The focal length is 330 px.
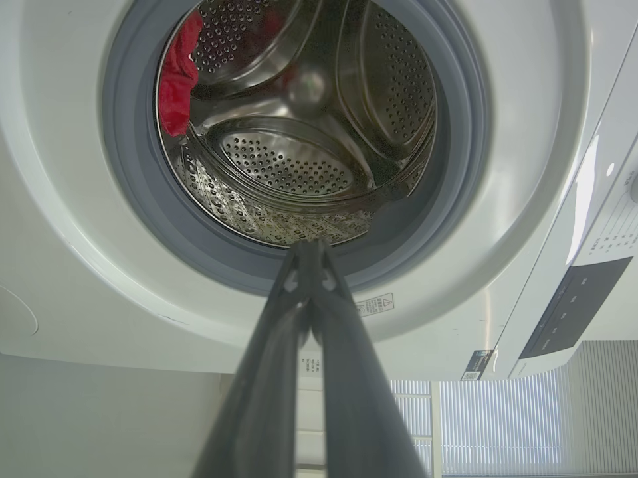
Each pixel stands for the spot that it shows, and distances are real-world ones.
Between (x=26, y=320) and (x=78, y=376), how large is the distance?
32.6cm

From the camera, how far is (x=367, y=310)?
0.41 metres

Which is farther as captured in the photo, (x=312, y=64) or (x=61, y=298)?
(x=312, y=64)

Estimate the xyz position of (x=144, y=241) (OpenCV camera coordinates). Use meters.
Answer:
(-0.196, 0.003, 0.365)

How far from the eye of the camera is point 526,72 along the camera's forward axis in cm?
25.4

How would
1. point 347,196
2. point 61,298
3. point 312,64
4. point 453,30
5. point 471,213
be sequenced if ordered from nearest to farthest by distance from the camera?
point 453,30 < point 471,213 < point 61,298 < point 312,64 < point 347,196

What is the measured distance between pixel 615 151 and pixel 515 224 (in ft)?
0.33

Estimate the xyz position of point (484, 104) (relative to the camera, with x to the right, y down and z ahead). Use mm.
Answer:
(137, -112, 269)

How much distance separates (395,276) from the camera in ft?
1.24

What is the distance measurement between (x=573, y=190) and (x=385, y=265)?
0.19 metres

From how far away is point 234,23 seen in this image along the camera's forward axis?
0.57 metres

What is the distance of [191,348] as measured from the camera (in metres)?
0.43

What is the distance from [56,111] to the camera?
0.937 ft

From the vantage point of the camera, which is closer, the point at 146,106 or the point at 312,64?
the point at 146,106

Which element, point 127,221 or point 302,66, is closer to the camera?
point 127,221

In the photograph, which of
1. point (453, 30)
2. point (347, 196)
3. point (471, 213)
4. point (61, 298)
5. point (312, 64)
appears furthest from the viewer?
point (347, 196)

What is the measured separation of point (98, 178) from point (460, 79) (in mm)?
347

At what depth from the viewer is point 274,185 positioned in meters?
0.72

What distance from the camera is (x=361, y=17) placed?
0.54 metres

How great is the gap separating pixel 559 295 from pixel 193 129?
67.5 cm

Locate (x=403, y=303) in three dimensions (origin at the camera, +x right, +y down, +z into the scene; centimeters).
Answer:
(10.0, 7.8, 39.7)

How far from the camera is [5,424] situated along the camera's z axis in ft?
1.68

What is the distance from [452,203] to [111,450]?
3.112 ft
